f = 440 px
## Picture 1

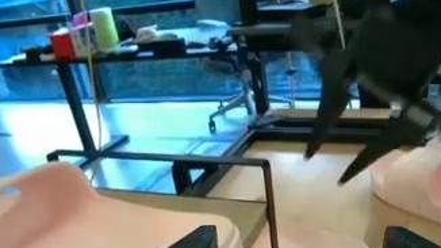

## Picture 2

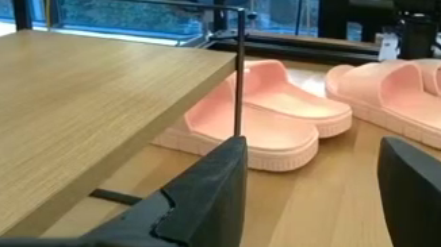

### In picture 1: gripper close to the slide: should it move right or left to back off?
right

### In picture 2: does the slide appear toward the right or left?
right

